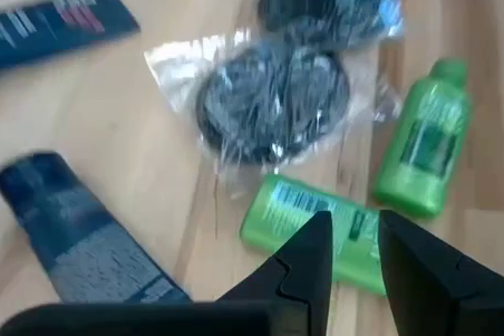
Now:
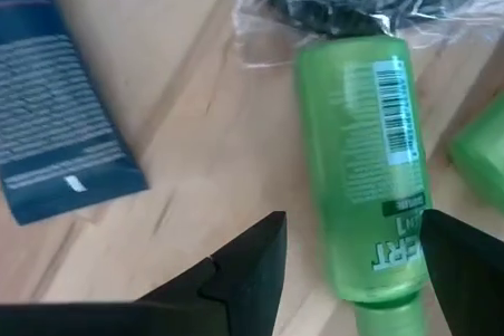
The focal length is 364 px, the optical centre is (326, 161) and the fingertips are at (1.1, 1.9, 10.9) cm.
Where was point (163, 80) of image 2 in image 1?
[182, 228]
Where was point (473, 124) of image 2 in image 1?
[378, 175]
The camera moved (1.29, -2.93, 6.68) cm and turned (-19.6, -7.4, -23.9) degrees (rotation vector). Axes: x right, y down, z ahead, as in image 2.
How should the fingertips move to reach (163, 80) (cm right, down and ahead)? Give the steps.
Same point in image 1: (182, 228)
Lens distortion: small
Corrected for the turn = (182, 228) rotated by (19.6, 7.4, 23.9) degrees = (242, 52)
Shift in x = 242 - 163 = 79 px
Pixels from centre = 242 - 326 = -84 px
Depth = (focal length · move right - pixels from centre · move ahead) / shift = (364 · 1.29 - (-84) · 6.68) / 79 = (469.56 - (-561.12)) / 79 = 1030.68 / 79 = 13.0 cm
Right of the camera = (x - centre x) · depth / focal length = (163 - 326) · 13.0 / 364 = -5.8 cm
Down from the camera = (y - centre y) · depth / focal length = (80 - 161) · 13.0 / 364 = -2.9 cm
From the fingertips = (right, down, depth) - fingertips = (-5.8, -2.9, 13.0) - (1.1, 1.9, 10.9) = (-6.9, -4.8, 2.1) cm
Would closing now pinch that exact spot? no
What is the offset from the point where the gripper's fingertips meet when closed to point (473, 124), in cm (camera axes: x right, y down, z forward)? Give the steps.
Same point in image 1: (378, 175)
Lens distortion: small
Corrected for the turn = (378, 175) rotated by (19.6, 7.4, 23.9) degrees = (445, 81)
Shift in y = 81 - 124 = -43 px
Pixels from centre = 81 - 161 = -80 px
Depth = (focal length · move down - pixels from centre · move ahead) / shift = (364 · (-2.93) - (-80) · 6.68) / (-43) = (-1066.52 - (-534.4)) / (-43) = -532.12 / (-43) = 12.4 cm
Right of the camera = (x - centre x) · depth / focal length = (473 - 326) · 12.4 / 364 = 5.0 cm
Down from the camera = (y - centre y) · depth / focal length = (124 - 161) · 12.4 / 364 = -1.3 cm
From the fingertips = (right, down, depth) - fingertips = (5.0, -1.3, 12.4) - (1.1, 1.9, 10.9) = (3.9, -3.2, 1.5) cm
Would closing now pinch that exact spot? no
